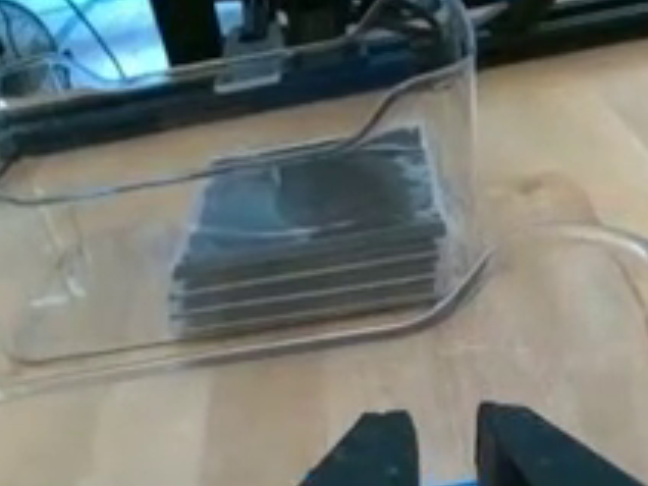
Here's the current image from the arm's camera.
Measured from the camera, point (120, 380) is 42.9 cm away.
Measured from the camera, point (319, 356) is 41.6 cm away.
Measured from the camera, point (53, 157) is 71.8 cm away.
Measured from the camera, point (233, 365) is 42.4 cm away.
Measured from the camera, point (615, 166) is 52.5 cm away.
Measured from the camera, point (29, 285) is 44.1 cm away.
